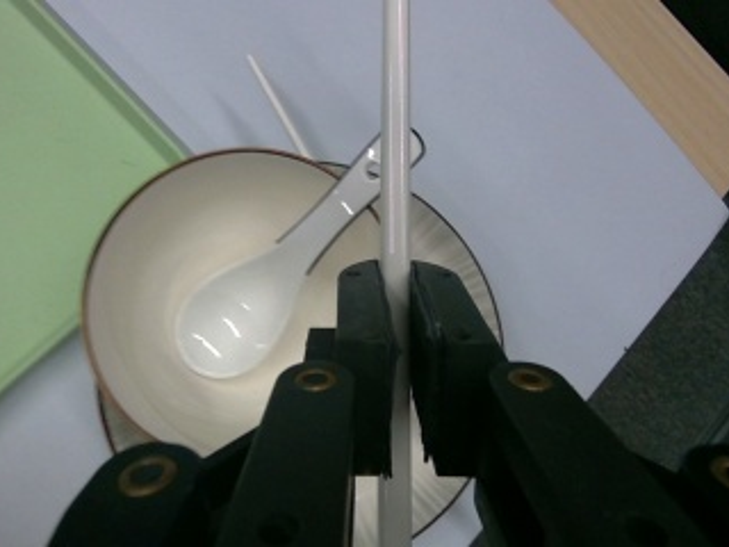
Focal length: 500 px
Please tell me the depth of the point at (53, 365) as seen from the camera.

About 22.4cm

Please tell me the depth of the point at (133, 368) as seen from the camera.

About 18.3cm

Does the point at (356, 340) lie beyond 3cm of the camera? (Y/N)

Y

